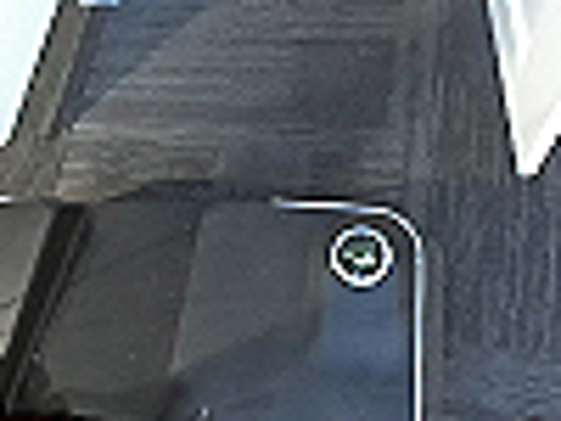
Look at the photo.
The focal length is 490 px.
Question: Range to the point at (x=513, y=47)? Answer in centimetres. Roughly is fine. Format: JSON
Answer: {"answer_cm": 66}

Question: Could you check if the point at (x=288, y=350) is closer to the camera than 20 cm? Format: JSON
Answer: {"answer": false}

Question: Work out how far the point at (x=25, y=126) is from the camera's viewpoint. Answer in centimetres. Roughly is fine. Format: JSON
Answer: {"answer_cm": 98}

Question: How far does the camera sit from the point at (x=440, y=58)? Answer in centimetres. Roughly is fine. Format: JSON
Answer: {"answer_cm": 81}

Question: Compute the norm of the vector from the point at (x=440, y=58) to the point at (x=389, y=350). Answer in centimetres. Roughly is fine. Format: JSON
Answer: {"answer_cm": 56}

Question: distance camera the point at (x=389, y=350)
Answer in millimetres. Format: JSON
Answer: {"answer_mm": 430}

